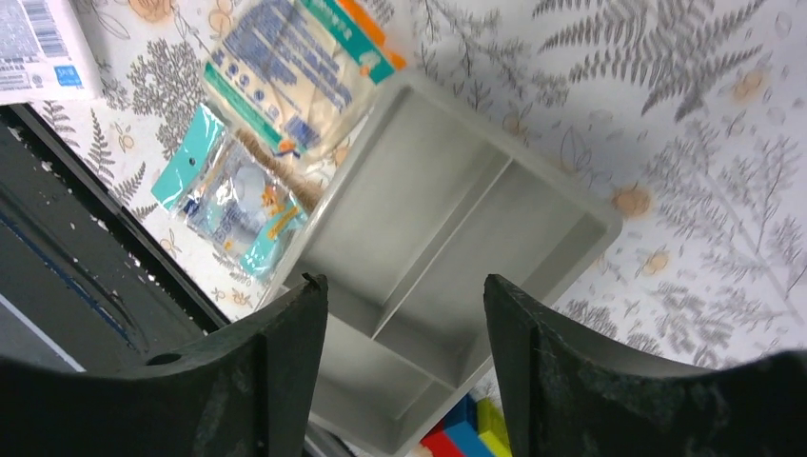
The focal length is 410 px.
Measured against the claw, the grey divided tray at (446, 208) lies right.
